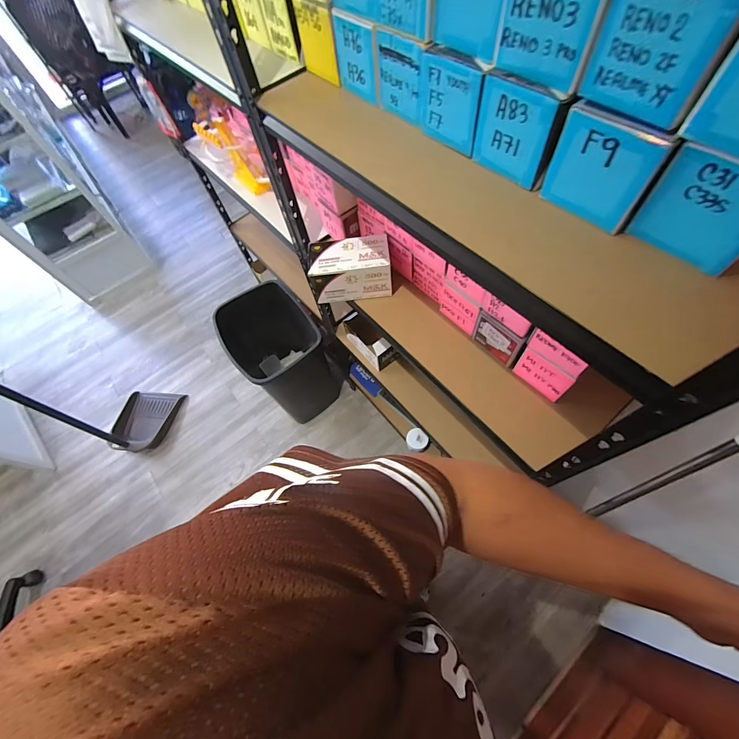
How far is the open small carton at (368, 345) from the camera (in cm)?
107.4
